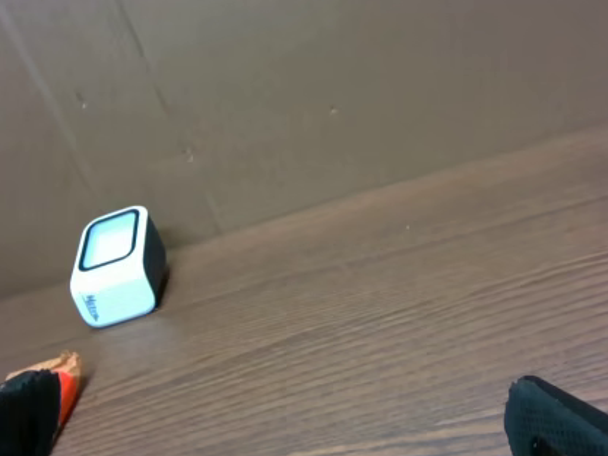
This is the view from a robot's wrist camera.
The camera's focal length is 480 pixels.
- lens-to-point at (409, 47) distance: 56 cm.
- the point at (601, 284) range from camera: 36 cm.
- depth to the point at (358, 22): 54 cm.
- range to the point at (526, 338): 34 cm.
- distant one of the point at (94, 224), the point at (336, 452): The point at (94, 224).
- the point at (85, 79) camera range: 57 cm.
